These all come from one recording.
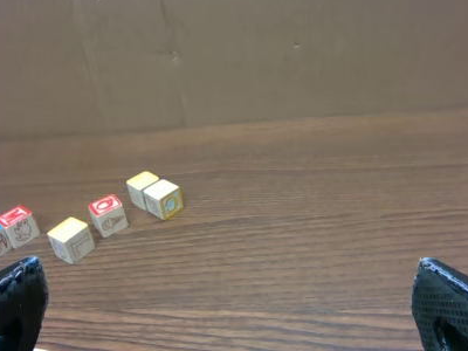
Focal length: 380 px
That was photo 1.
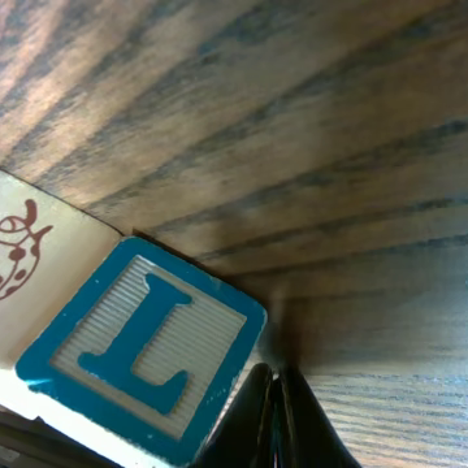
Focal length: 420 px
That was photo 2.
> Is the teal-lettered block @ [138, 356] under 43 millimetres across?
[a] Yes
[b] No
a
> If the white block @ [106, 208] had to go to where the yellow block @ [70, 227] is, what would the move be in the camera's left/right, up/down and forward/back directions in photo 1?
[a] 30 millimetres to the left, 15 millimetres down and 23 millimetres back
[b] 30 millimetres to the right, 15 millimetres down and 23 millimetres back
a
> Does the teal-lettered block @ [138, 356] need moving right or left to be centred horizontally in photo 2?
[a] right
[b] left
a
